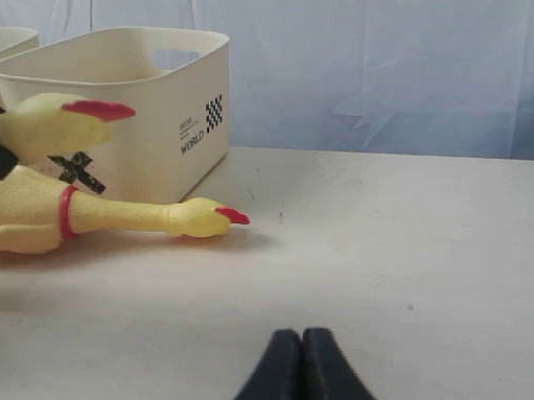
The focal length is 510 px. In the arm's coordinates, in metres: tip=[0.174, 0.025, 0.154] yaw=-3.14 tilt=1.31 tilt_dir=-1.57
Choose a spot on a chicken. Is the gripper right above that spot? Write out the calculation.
Chicken: at (25, 213)
Going straight down, the gripper lands: below the image
Gap right in the image ≈ -0.235 m
Gap up in the image ≈ 0.295 m
Image right, in the arm's axes = (cos(yaw), sin(yaw)) = (cos(-3.14), sin(-3.14)) = (-1.000, -0.002)
Image up, in the arm's axes = (-sin(yaw), cos(yaw)) = (0.002, -1.000)
Move = gap right * image right + gap up * image up = -0.235 * (-1.000, -0.002) + 0.295 * (0.002, -1.000) = (0.236, -0.295) m
New position = tip + move = (0.174, 0.025) + (0.236, -0.295) = (0.410, -0.270) m
Distance to move = sqrt(0.236^2 + (-0.295)^2) = 0.378 m
Lined up (within 0.02 m)? 0.378 >= 0.02, so no
